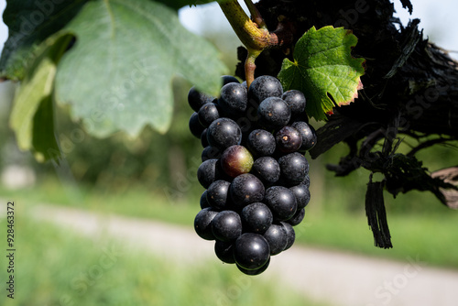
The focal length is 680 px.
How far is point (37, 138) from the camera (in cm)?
27.6
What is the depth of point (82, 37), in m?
0.237
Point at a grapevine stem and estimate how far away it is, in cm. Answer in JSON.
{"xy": [250, 66], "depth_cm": 30.6}
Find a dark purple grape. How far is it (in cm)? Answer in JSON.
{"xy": [251, 251], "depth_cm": 28.9}
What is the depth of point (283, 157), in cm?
30.3
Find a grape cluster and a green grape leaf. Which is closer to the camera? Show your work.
Grape cluster: pixel (252, 169), depth ≈ 30.2 cm
Green grape leaf: pixel (38, 100), depth ≈ 25.8 cm
Comparison: 25.8 < 30.2
Closer to the camera: green grape leaf
